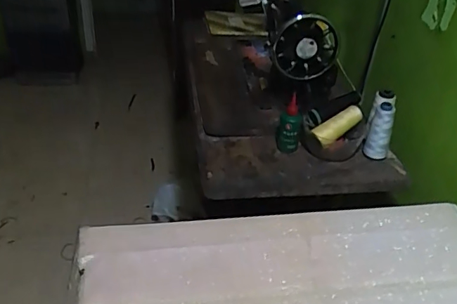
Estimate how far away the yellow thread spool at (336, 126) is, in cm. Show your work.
Edge pixels: (317, 139), (362, 112)
Real span ~ 10.1 cm
Span in the image = sqrt((362 - 317)**2 + (139 - 112)**2) = 52 px
Focal length ~ 480 px
Depth = focal length * real span / span in the image = 480 * 10.1 / 52 = 93.2 cm
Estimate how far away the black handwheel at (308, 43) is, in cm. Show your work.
Edge pixels: (271, 47), (338, 47)
Real span ~ 13.4 cm
Span in the image = 338 - 271 = 67 px
Depth = focal length * real span / span in the image = 480 * 13.4 / 67 = 96.0 cm
